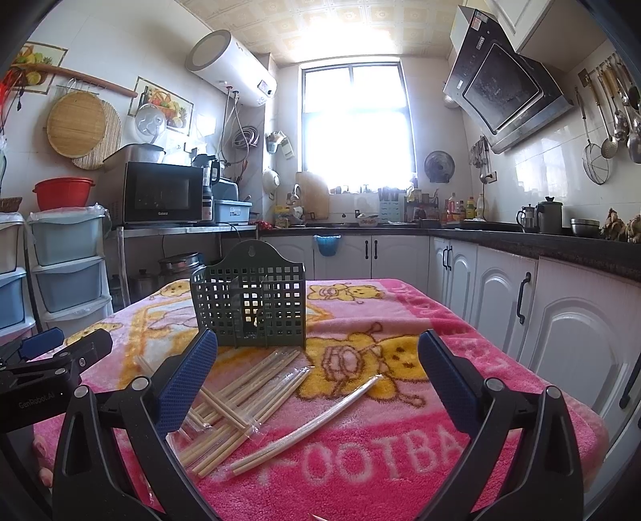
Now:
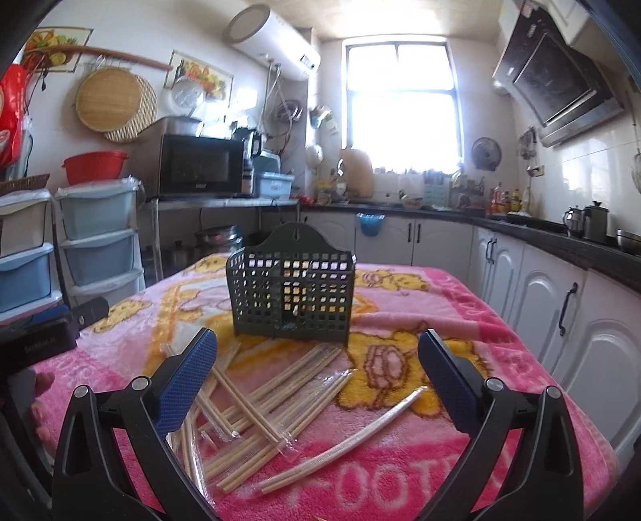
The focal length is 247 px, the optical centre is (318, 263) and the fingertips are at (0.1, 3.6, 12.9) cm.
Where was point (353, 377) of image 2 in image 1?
[312, 373]
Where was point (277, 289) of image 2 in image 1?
[237, 302]
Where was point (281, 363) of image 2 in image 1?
[245, 366]
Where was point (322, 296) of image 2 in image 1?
[279, 305]
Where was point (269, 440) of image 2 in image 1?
[237, 428]
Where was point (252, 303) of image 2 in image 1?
[216, 315]
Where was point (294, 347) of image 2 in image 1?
[256, 352]
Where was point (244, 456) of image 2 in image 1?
[216, 443]
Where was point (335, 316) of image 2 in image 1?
[291, 322]
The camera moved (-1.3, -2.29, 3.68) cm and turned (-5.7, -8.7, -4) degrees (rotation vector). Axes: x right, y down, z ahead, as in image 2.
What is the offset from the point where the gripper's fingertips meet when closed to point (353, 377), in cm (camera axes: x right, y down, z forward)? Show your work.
Match in image 1: (312, 373)
Lens distortion: too large to triangulate
Estimated depth ≈ 26.6 cm
Right of the camera ≈ 4.2 cm
Down from the camera ≈ 13.4 cm
From the fingertips = (right, down, depth) - fingertips = (4.2, 13.4, 26.6) - (0.1, 3.6, 12.9) = (4.1, 9.8, 13.7) cm
Between the fingers? no
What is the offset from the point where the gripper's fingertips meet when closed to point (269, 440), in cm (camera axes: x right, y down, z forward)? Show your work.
Match in image 1: (237, 428)
Lens distortion: too large to triangulate
Estimated depth ≈ 17.0 cm
Right of the camera ≈ -4.2 cm
Down from the camera ≈ 15.3 cm
From the fingertips = (right, down, depth) - fingertips = (-4.2, 15.3, 17.0) - (0.1, 3.6, 12.9) = (-4.3, 11.7, 4.1) cm
Between the fingers? no
